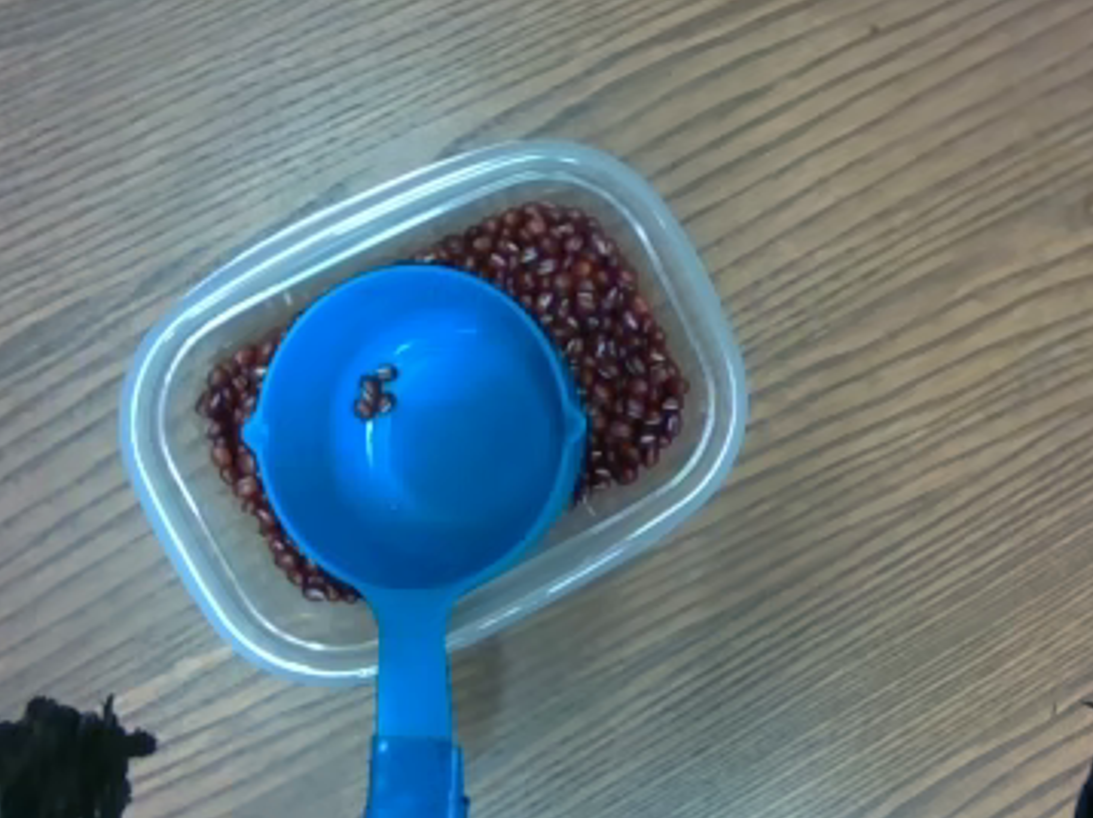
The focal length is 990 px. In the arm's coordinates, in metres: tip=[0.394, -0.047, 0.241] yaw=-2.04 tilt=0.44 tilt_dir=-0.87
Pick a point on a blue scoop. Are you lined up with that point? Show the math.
Blue scoop: pixel (416, 492)
Where the gripper would land: (499, 508)
Offset right in the picture ≈ -0.022 m
Offset up in the picture ≈ 0.002 m
Picture right, in the arm's axes = (cos(yaw), sin(yaw)) = (cos(-2.04), sin(-2.04)) = (-0.452, -0.892)
Picture up, in the arm's axes = (-sin(yaw), cos(yaw)) = (0.892, -0.452)
Move = offset right * picture right + offset up * picture up = -0.022 * (-0.452, -0.892) + 0.002 * (0.892, -0.452) = (0.012, 0.019) m
New position = tip + move = (0.394, -0.047) + (0.012, 0.019) = (0.406, -0.028) m
Distance to move = sqrt(0.012^2 + 0.019^2) = 0.022 m
Lined up (within 0.02 m)? 0.022 >= 0.02, so no
